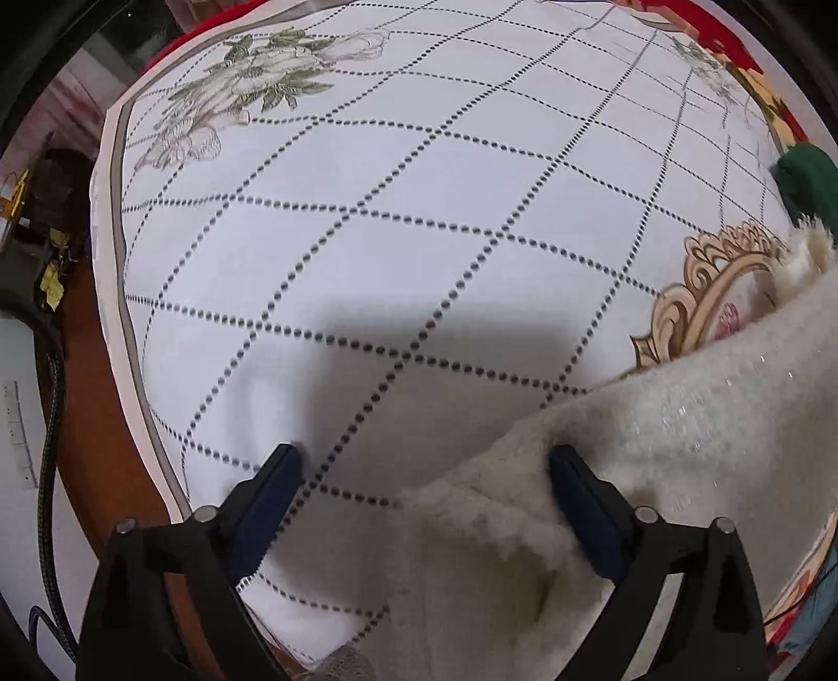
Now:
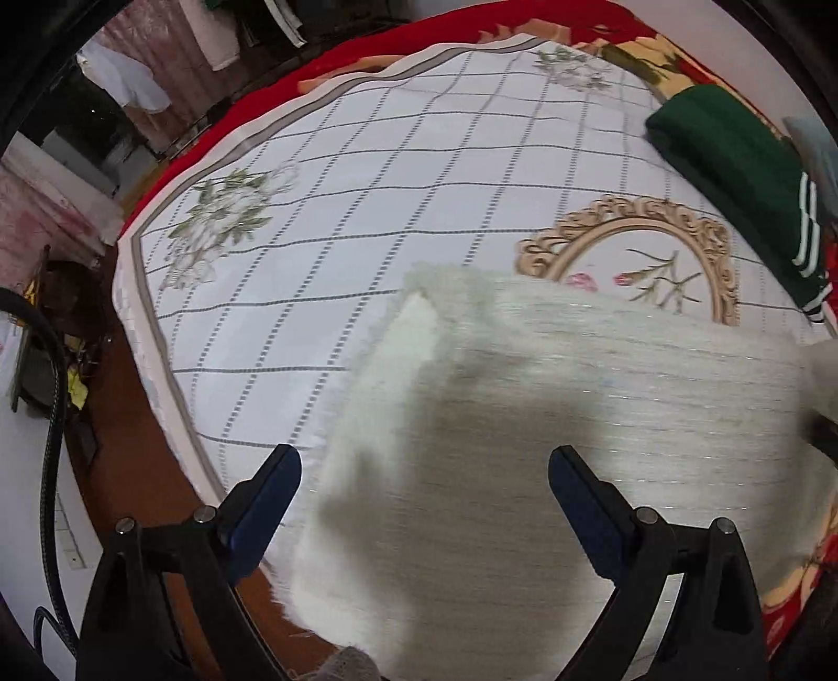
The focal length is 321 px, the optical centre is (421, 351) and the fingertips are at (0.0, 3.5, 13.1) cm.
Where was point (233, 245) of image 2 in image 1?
[261, 112]
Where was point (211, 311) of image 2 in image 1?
[201, 206]
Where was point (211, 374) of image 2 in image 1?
[178, 317]
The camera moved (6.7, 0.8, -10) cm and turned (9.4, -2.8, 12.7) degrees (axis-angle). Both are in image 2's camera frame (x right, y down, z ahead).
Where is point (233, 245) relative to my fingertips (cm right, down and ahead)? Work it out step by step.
In image 1: (261, 112)
Lens distortion: too large to triangulate
Estimated depth ~ 25.3 cm
Right of the camera ~ -17.8 cm
Down from the camera ~ -10.0 cm
Offset = (right, down, depth) - fingertips = (-17.8, -10.0, 25.3) - (0.0, 3.5, 13.1) = (-17.8, -13.5, 12.2) cm
Between the fingers? no
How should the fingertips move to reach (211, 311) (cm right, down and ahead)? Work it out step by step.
In image 1: (201, 206)
Lens distortion: too large to triangulate
Estimated depth ~ 23.6 cm
Right of the camera ~ -18.4 cm
Down from the camera ~ -3.5 cm
Offset = (right, down, depth) - fingertips = (-18.4, -3.5, 23.6) - (0.0, 3.5, 13.1) = (-18.4, -7.0, 10.5) cm
Between the fingers? no
